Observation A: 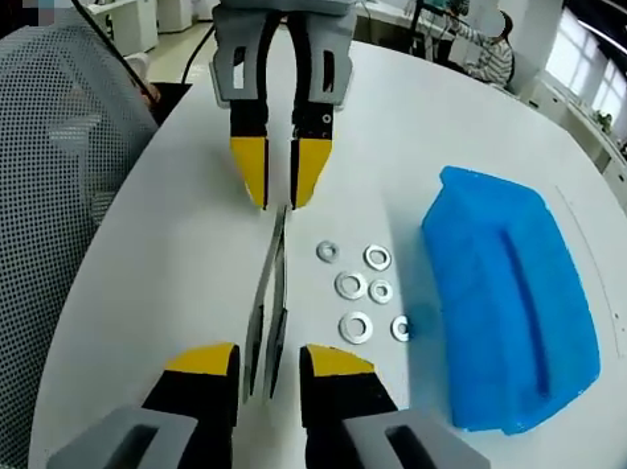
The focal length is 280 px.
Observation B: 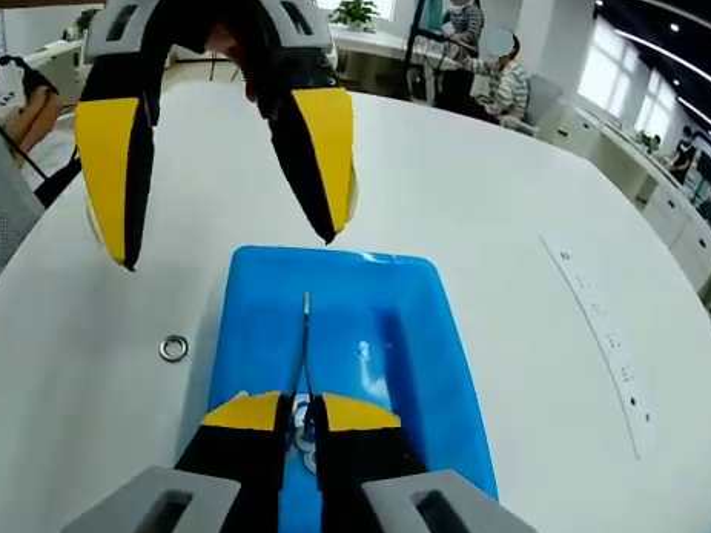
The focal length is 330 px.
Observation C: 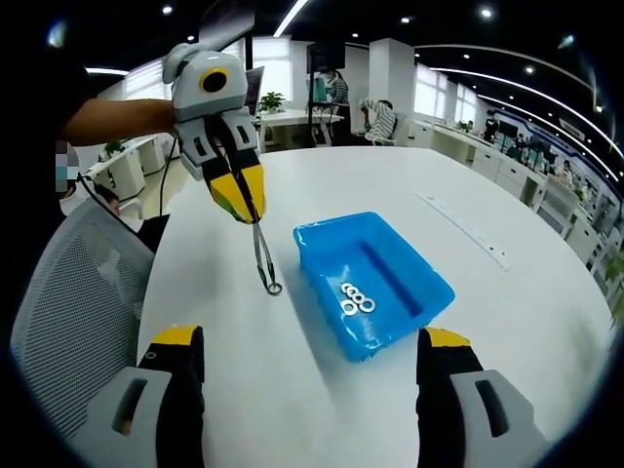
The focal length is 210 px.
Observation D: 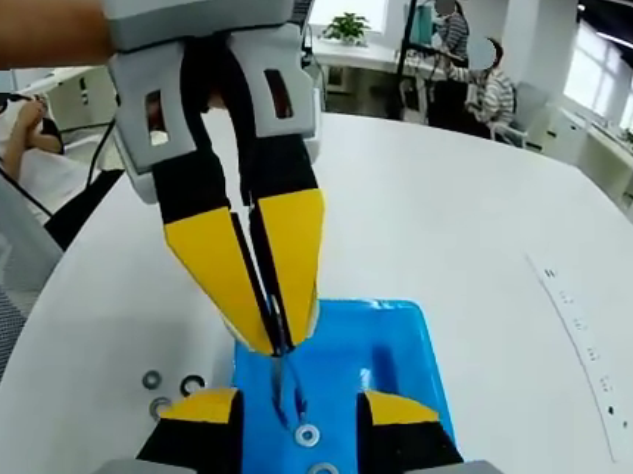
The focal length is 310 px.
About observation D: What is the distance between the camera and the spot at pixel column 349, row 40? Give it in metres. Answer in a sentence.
The depth of the spot at pixel column 349, row 40 is 2.519 meters.
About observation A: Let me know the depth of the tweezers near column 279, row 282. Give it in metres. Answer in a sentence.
The z-distance from the camera to the tweezers near column 279, row 282 is 0.161 meters.
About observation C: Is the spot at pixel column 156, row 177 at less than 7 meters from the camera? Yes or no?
Yes.
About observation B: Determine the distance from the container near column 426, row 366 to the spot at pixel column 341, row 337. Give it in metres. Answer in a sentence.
The vector from the container near column 426, row 366 to the spot at pixel column 341, row 337 has a length of 0.059 meters.
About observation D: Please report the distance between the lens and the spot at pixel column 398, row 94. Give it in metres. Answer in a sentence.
The range from the camera to the spot at pixel column 398, row 94 is 1.960 meters.
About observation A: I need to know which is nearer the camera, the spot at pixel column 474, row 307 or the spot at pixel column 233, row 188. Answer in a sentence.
The nearer to the camera, of the spot at pixel column 474, row 307 and the spot at pixel column 233, row 188, is the spot at pixel column 474, row 307.
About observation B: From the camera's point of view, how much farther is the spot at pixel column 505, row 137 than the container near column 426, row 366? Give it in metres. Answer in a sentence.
Taking the container near column 426, row 366 as the reference, the spot at pixel column 505, row 137 is farther away by 0.480 meters.
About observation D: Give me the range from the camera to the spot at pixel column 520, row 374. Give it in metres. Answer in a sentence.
Measured from the camera, the spot at pixel column 520, row 374 is 0.216 meters away.
